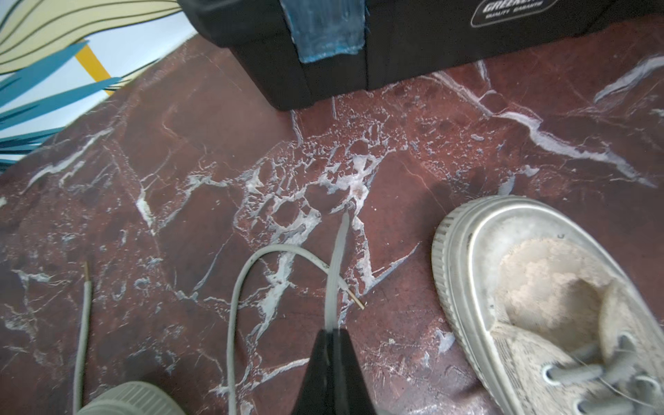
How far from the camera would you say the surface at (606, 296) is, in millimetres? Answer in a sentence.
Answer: The estimated depth of the surface at (606, 296) from the camera is 123 millimetres.
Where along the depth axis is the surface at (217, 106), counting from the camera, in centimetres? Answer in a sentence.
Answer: The camera is separated from the surface at (217, 106) by 25.6 centimetres.
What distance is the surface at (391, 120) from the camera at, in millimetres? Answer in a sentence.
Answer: From the viewpoint of this photo, the surface at (391, 120) is 217 millimetres away.
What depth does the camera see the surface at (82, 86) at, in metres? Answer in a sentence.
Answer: The surface at (82, 86) sits 0.292 metres from the camera.
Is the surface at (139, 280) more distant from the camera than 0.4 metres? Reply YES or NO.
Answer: NO
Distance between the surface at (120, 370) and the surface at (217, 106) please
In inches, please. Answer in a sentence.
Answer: The distance separating the surface at (120, 370) and the surface at (217, 106) is roughly 9.9 inches.
